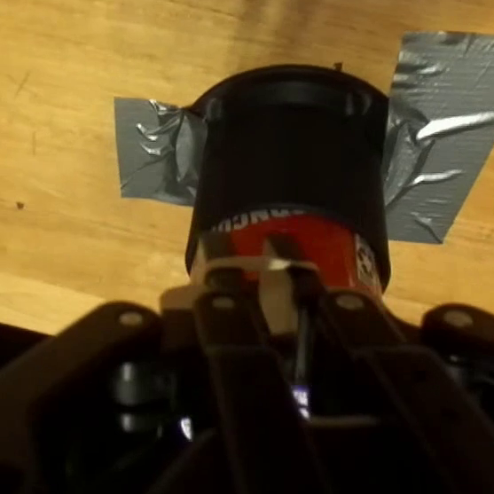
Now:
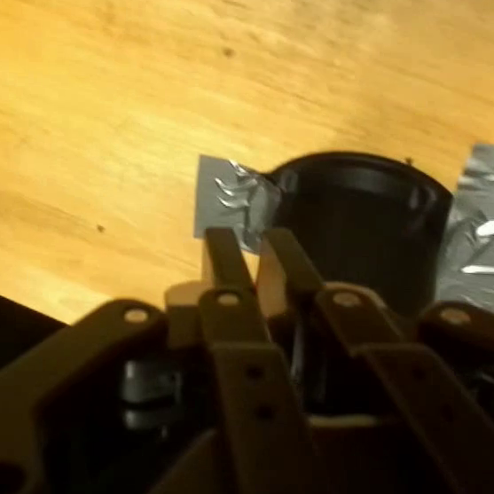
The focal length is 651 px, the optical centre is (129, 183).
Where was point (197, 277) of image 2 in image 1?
[135, 243]
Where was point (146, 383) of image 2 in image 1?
on the gripper
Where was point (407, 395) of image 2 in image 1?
on the gripper
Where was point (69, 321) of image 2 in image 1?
[7, 320]
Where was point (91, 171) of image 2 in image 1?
[1, 139]
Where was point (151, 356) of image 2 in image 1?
on the gripper
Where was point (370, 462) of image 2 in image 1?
on the gripper
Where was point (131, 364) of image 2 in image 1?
on the gripper
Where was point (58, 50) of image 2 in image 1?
out of view
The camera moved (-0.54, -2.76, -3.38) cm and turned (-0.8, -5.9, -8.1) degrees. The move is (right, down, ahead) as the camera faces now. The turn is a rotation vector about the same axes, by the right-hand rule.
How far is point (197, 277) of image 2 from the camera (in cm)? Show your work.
In image 1: (135, 243)
Lens distortion: small
Without the rotation = (135, 243) rotated by (0.8, 5.9, 8.1) degrees = (194, 239)
Shift in y = 239 − 277 = -38 px
Pixels from centre = 239 − 183 = 56 px
Depth = (focal length × move down − pixels from centre × move ahead) / shift = (651 × (-2.76) − 56 × (-3.38)) / (-38) = (-1796.76 − (-189.28)) / (-38) = -1607.48 / (-38) = 42.3 cm
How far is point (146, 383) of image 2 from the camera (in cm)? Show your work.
In image 1: it moves with the camera, so can't triangulate
Depth ≈ 11.8 cm
